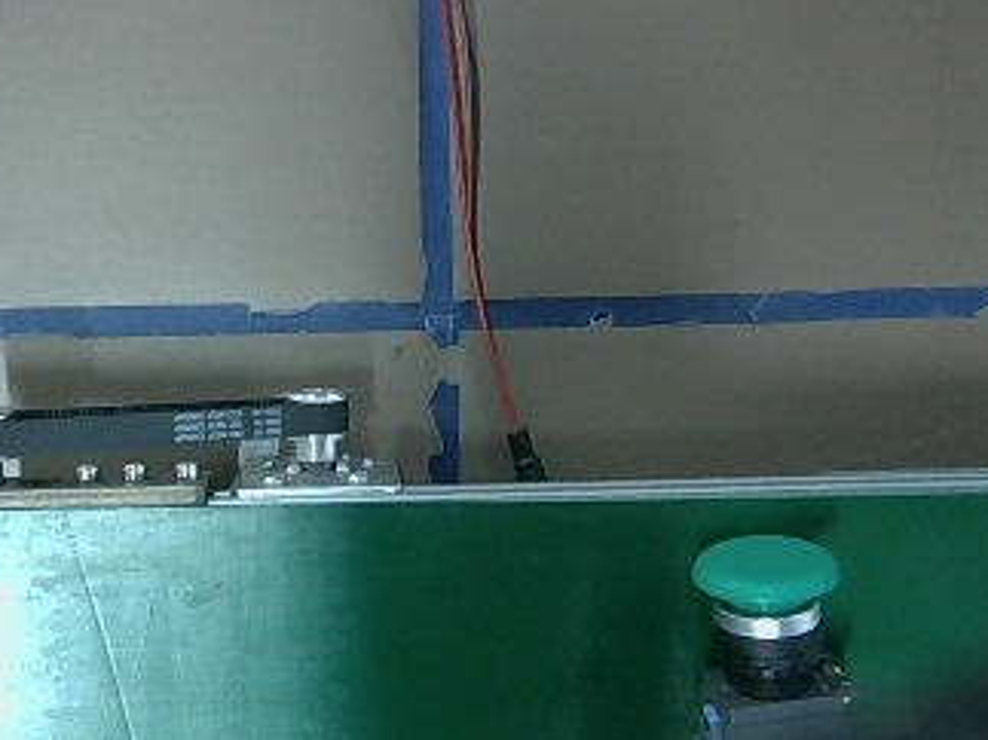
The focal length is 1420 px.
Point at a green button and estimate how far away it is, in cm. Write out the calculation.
Pixel: (754, 573)
Edges: (692, 574), (839, 574)
Span in the image = 839 - 692 = 147 px
Physical span ~ 4.0 cm
Depth = focal length * physical span / span in the image = 1420 * 4.0 / 147 = 38.6 cm
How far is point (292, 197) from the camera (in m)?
0.463
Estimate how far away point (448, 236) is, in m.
0.465
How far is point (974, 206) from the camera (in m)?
0.463
